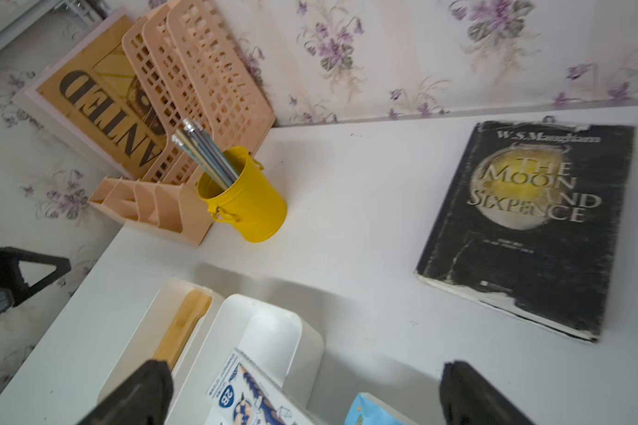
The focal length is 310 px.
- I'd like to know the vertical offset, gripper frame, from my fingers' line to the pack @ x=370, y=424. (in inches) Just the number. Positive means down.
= 6.8
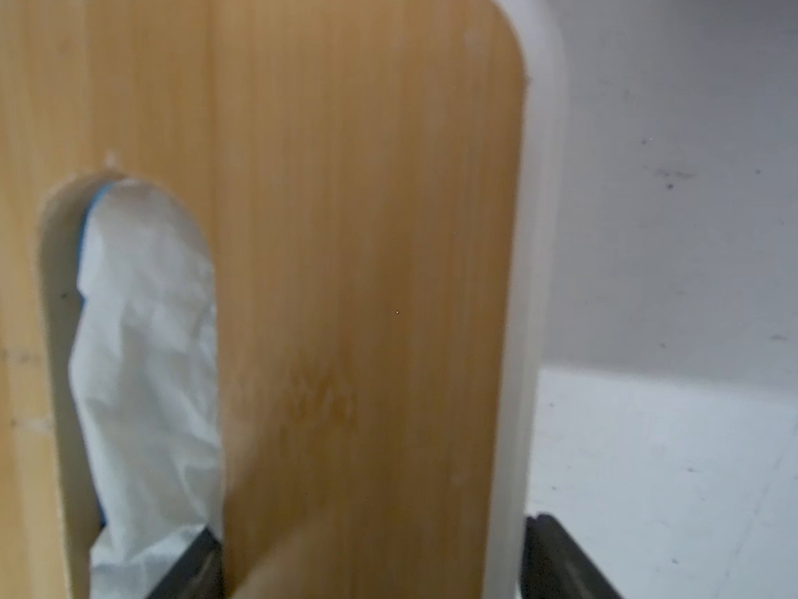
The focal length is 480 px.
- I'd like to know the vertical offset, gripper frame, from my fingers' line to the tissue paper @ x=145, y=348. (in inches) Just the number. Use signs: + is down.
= -1.7
